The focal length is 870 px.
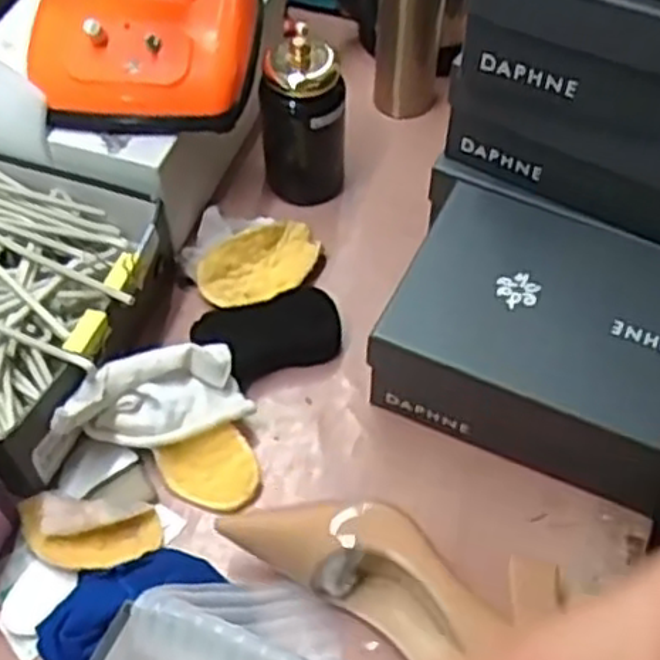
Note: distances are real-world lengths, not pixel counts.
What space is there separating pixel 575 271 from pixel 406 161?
289mm

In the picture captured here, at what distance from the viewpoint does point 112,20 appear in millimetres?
740

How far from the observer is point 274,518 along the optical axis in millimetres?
611

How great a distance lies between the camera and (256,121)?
2.786ft

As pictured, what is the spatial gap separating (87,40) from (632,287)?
1.556ft

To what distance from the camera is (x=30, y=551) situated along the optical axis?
648 millimetres

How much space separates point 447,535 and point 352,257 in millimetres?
297

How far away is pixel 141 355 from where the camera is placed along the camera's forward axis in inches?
26.82

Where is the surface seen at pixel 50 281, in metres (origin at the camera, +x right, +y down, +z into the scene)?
(-0.220, -0.036, 0.701)

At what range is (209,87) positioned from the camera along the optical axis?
0.740m

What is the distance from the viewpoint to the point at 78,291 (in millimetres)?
710

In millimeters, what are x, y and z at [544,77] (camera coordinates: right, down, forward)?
(154, -179, 647)

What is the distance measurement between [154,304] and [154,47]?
0.212 meters

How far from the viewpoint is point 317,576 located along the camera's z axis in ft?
2.008

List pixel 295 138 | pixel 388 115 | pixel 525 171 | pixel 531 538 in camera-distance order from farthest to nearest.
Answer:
pixel 388 115 > pixel 295 138 > pixel 525 171 > pixel 531 538

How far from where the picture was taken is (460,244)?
696mm

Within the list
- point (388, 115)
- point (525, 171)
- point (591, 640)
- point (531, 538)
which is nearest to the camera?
point (591, 640)

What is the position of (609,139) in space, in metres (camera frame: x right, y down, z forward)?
(0.208, -0.139, 0.662)

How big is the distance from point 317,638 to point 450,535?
0.431 feet

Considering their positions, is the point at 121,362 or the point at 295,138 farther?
the point at 295,138

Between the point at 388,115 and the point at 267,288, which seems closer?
the point at 267,288

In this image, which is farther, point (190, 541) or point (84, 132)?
point (84, 132)

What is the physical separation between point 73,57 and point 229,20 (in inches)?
5.16
